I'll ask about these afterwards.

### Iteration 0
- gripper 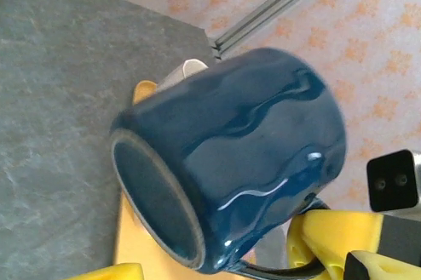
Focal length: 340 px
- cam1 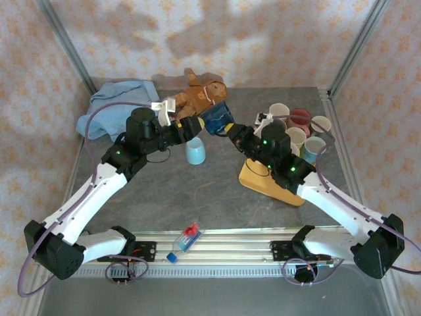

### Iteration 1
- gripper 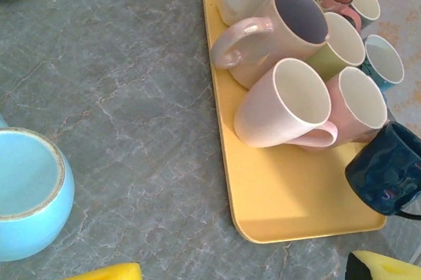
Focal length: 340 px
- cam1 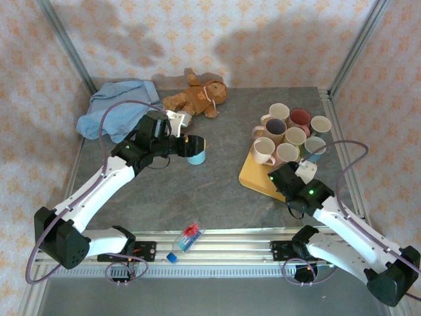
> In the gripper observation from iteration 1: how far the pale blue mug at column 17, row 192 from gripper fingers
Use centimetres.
roughly 16.4 centimetres
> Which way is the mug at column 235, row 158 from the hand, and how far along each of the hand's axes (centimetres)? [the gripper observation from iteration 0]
0.3 centimetres to the left, 1.4 centimetres up and 3.9 centimetres forward.
